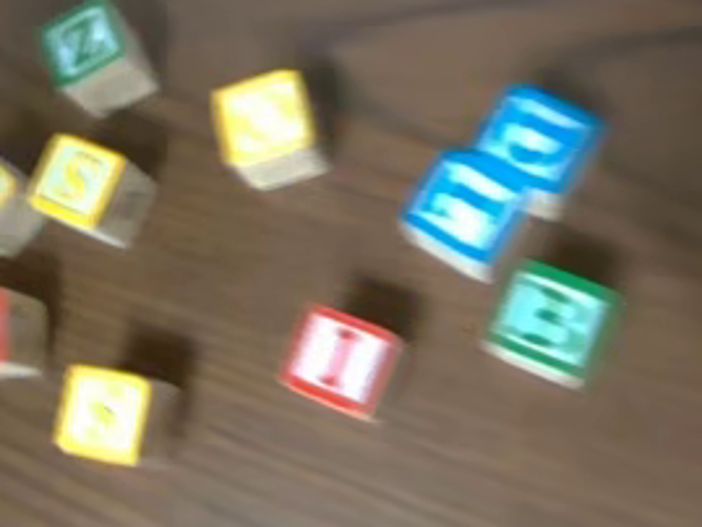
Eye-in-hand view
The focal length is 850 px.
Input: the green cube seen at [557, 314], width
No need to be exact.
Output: Roughly 32 millimetres
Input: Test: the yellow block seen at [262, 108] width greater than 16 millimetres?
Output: Yes
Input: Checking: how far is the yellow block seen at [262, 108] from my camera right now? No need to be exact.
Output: Roughly 302 millimetres
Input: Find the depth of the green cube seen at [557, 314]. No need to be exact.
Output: Roughly 267 millimetres
